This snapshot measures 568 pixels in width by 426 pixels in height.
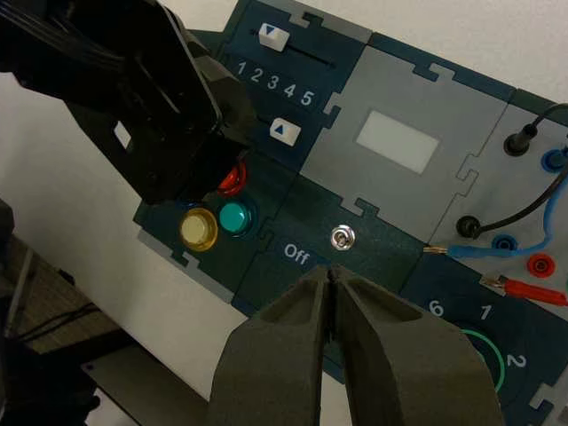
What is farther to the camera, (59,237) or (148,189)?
(59,237)

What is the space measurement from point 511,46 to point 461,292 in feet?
0.543

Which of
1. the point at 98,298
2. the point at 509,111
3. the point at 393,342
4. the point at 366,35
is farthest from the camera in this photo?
the point at 98,298

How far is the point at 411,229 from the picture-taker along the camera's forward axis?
23.9cm

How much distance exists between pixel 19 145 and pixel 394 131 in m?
0.488

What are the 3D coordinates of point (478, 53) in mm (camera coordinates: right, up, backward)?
(132, 108, -248)

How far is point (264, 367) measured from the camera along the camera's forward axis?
7.1 centimetres

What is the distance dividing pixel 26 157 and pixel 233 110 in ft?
1.340

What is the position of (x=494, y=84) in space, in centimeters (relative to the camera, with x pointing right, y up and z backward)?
(13.1, 8.0, -22.6)

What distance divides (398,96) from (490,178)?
79 mm

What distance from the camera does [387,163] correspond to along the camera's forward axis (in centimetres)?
24.7

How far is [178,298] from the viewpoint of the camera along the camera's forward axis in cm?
40.4

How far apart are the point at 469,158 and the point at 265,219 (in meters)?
0.142

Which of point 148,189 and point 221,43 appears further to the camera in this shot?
point 221,43

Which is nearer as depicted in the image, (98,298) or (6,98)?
(98,298)

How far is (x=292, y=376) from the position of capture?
0.230 feet

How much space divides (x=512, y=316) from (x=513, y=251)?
0.039 metres

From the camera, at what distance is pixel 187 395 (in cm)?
59.6

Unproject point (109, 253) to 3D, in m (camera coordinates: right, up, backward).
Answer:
(-0.199, -0.046, -0.442)

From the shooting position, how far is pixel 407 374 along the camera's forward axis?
2.70 inches

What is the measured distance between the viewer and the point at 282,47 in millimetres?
271

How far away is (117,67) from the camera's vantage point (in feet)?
0.510

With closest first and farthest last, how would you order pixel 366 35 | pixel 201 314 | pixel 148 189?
pixel 148 189
pixel 366 35
pixel 201 314
